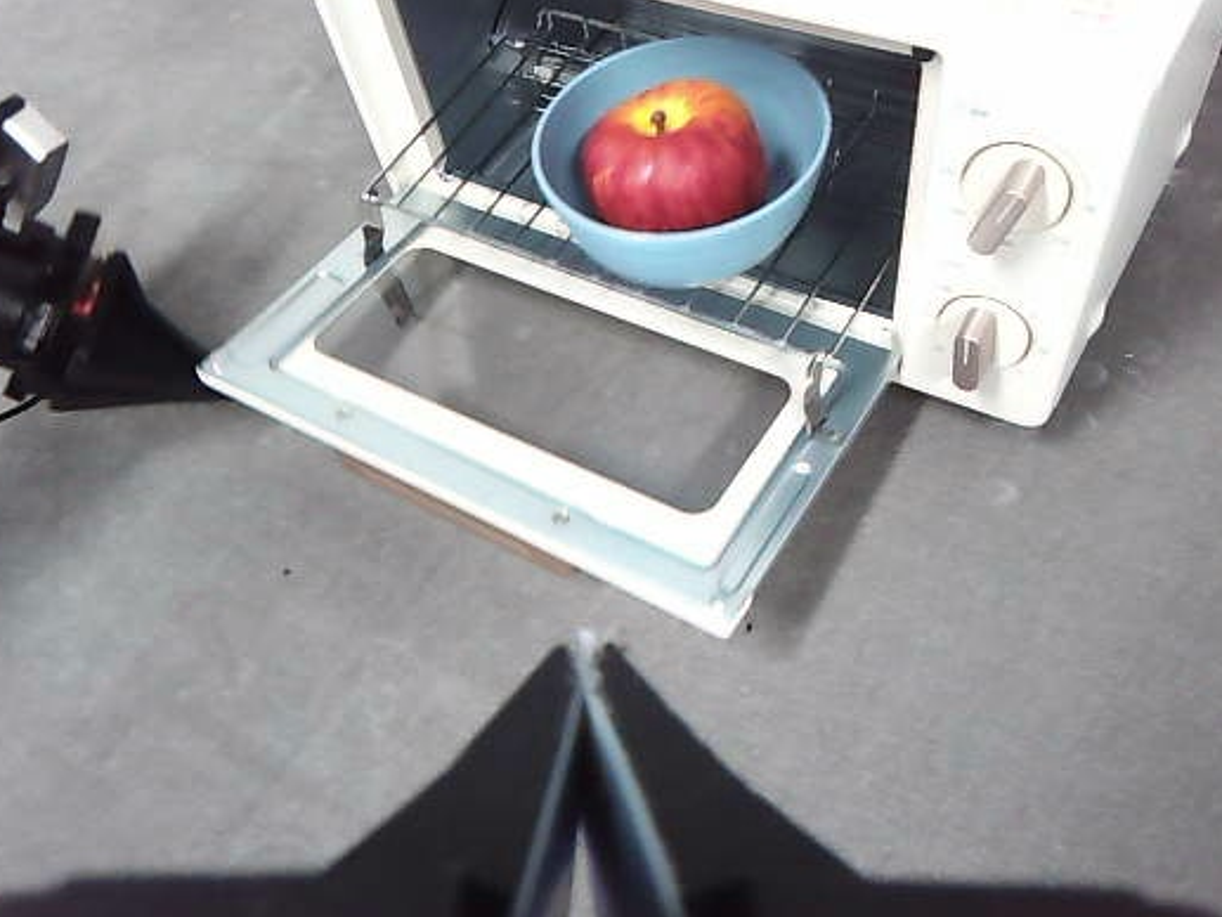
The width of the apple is 7 centimeters.
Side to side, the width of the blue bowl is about 11 centimeters.
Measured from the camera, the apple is 41 centimeters away.
